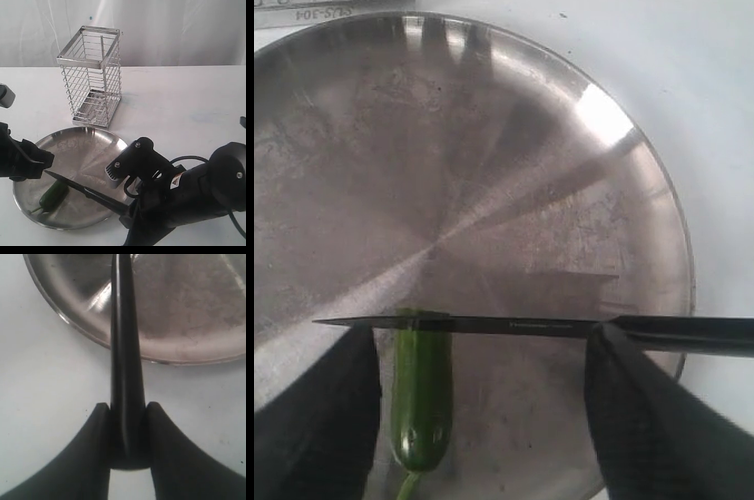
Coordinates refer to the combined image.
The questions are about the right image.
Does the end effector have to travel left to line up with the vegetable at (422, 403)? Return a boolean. True
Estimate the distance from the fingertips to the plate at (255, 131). Close to 21.0 centimetres.
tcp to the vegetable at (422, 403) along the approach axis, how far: The vegetable at (422, 403): 8.3 centimetres.
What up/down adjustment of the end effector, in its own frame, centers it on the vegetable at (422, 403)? The vegetable at (422, 403) is 7.8 centimetres down.
